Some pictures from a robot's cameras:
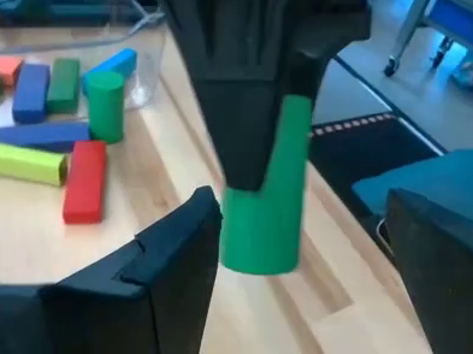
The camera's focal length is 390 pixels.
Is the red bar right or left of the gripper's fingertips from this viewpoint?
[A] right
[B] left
[B]
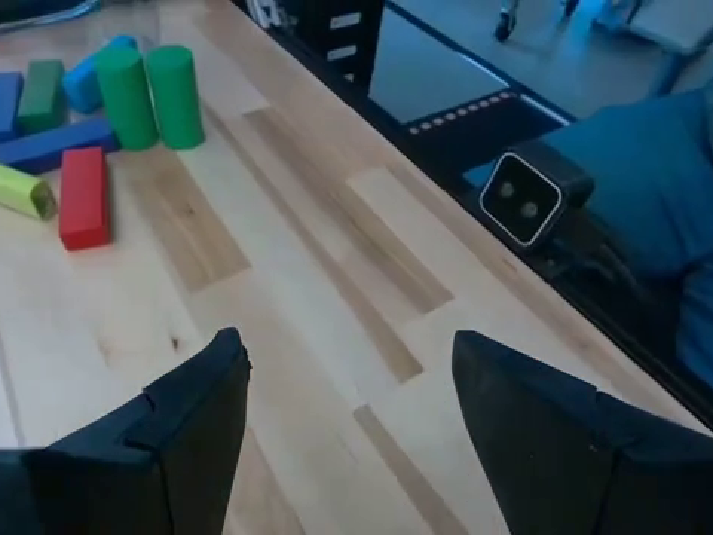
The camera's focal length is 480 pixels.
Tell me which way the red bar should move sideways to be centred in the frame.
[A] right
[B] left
[A]
